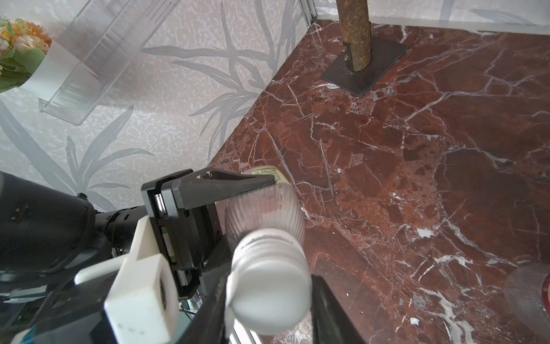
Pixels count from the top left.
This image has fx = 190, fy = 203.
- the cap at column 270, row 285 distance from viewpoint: 81 millimetres
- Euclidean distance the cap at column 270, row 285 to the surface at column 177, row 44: 605 millimetres
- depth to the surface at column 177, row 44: 505 millimetres
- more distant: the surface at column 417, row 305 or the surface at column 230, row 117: The surface at column 230, row 117
